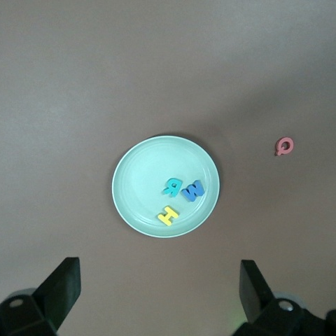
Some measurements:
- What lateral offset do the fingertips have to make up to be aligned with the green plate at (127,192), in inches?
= left by 3.4
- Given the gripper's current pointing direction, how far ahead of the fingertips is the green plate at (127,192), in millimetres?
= 352
